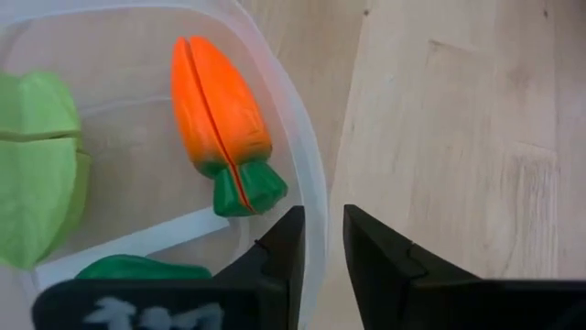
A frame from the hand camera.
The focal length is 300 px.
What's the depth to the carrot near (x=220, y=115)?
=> Approx. 12.0 centimetres.
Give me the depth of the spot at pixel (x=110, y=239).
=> Approx. 14.2 centimetres.
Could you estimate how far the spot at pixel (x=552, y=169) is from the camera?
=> Approx. 18.5 centimetres.
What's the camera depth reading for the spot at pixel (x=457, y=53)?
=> Approx. 19.6 centimetres.
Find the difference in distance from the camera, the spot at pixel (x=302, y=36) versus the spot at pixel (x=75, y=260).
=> Approx. 4.5 centimetres.
